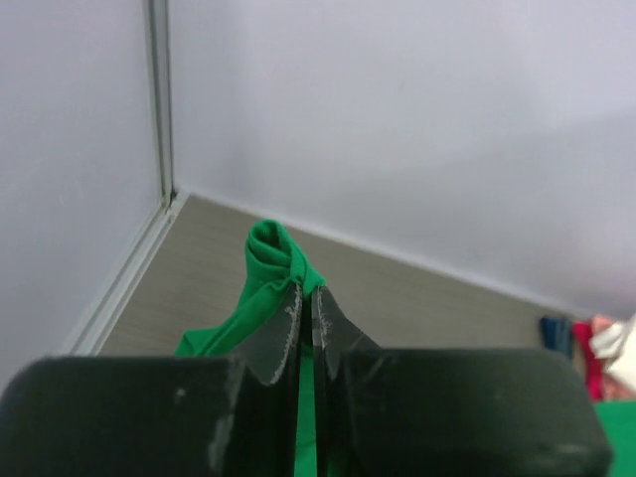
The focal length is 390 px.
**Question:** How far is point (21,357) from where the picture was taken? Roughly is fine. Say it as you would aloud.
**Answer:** Fifty-one centimetres

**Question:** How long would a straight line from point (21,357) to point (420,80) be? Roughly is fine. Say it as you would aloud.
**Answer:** Sixty-eight centimetres

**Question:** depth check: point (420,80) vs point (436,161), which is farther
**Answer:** Point (436,161)

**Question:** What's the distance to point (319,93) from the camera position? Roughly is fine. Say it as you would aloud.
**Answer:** Sixty-four centimetres

